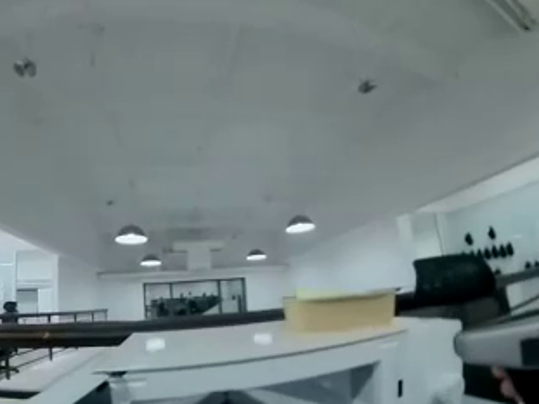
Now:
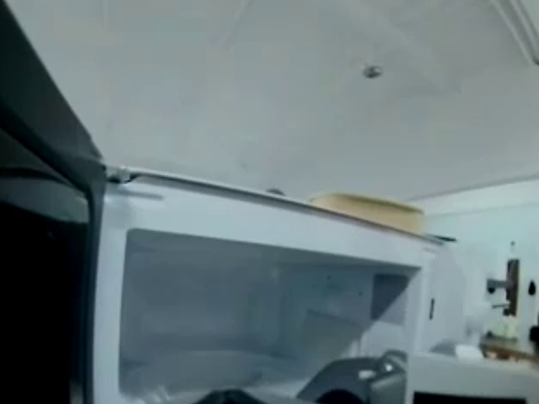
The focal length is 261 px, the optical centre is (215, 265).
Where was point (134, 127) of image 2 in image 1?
[155, 183]
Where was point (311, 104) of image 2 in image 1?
[316, 128]
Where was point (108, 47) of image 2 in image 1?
[116, 118]
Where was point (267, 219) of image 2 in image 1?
[204, 379]
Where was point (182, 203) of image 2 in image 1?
[146, 385]
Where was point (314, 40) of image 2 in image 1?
[303, 68]
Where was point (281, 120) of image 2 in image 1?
[291, 149]
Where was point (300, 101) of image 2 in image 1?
[305, 127]
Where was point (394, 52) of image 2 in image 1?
[383, 59]
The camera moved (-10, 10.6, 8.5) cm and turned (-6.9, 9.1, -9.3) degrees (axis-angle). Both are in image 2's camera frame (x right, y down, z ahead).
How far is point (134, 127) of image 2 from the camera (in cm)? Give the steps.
Same point in image 1: (155, 183)
Lens distortion: too large to triangulate
Estimated depth ≈ 361.7 cm
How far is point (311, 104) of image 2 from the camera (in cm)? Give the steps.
Same point in image 1: (316, 128)
Lens distortion: too large to triangulate
Estimated depth ≈ 302.0 cm
